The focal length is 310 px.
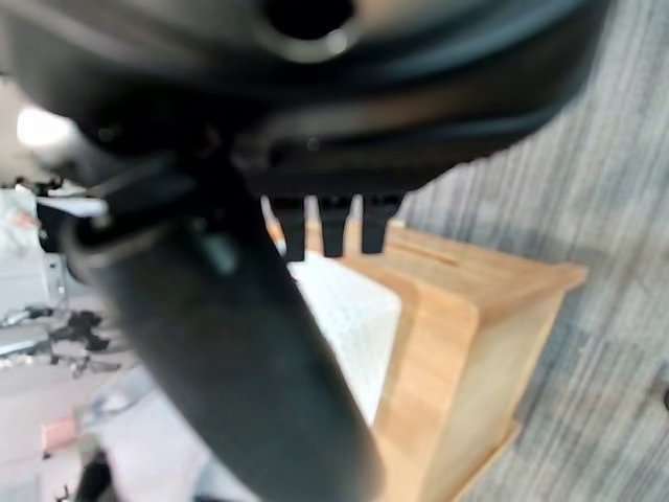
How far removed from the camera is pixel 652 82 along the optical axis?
17.22 inches

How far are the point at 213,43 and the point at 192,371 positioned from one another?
0.196ft

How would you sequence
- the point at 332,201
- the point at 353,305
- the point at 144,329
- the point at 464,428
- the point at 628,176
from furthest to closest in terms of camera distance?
the point at 628,176 > the point at 464,428 > the point at 353,305 > the point at 332,201 > the point at 144,329

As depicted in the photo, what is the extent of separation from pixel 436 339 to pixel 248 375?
281 mm

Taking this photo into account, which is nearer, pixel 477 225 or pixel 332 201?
pixel 332 201

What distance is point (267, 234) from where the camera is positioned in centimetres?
7.2

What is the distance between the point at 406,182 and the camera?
0.253 feet

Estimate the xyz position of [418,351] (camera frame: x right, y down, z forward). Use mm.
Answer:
(89, 95, 331)

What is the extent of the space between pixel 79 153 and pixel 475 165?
2.294 ft

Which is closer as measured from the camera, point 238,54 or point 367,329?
point 238,54

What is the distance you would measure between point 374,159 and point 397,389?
33.6 cm

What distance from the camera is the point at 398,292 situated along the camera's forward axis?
1.132 feet

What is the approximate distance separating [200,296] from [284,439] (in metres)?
0.04

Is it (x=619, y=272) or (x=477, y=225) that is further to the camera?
(x=477, y=225)

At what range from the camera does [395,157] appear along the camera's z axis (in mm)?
60

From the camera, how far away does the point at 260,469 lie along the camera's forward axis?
0.08m

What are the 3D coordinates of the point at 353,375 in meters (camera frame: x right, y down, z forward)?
(0.020, 0.115, 0.317)

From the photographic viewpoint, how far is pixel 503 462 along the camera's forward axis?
674 mm

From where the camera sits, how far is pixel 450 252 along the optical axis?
0.55 m

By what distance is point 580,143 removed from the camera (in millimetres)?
513

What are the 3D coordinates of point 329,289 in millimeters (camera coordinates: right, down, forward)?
(-4, 28, 319)

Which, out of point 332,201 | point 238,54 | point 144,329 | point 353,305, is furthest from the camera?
point 353,305

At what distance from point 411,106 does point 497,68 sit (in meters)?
0.01
